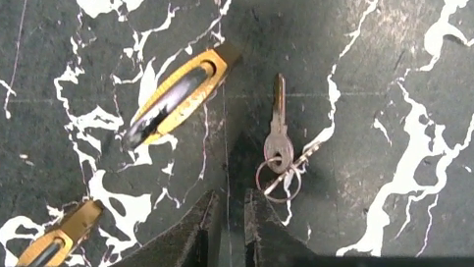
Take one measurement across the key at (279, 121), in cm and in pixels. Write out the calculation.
Physical span ≈ 3.8 cm
Opposite edges: (279, 74), (279, 173)
Apparent span = 173 − 74 = 99 px
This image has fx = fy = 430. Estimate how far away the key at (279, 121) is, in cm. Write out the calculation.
Distance = focal length × physical span ÷ apparent span = 430 × 3.8 ÷ 99 = 16.5 cm
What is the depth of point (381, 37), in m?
0.14
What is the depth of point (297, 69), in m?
0.15
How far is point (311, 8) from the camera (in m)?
0.14
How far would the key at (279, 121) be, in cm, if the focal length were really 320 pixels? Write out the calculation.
Distance = focal length × physical span ÷ apparent span = 320 × 3.8 ÷ 99 = 12.3 cm
